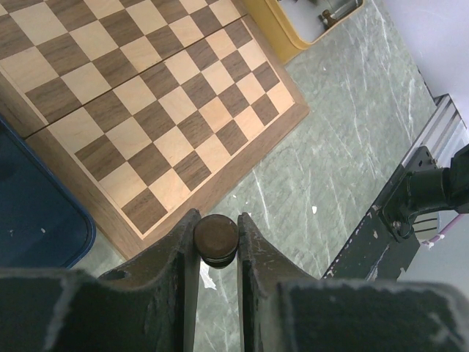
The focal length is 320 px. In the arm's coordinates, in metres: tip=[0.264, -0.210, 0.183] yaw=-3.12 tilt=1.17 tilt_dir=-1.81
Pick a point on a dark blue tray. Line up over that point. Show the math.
Dark blue tray: at (6, 219)
Where the gripper would land: (137, 228)
Offset right in the picture ≈ -0.099 m
Offset up in the picture ≈ 0.005 m
Picture right, in the arm's axes = (cos(yaw), sin(yaw)) = (cos(-3.12), sin(-3.12)) = (-1.000, -0.022)
Picture up, in the arm's axes = (-sin(yaw), cos(yaw)) = (0.022, -1.000)
Move = offset right · picture right + offset up · picture up = -0.099 · (-1.000, -0.022) + 0.005 · (0.022, -1.000) = (0.099, -0.003) m
New position = tip + move = (0.264, -0.210) + (0.099, -0.003) = (0.363, -0.213) m
Length of the move = √(0.099² + (-0.003)²) = 0.099 m
Already lined up (within 0.02 m)? 0.099 ≥ 0.02, so no
